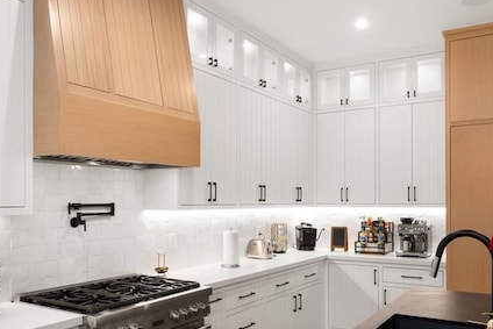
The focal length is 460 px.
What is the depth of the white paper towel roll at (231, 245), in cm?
377.5
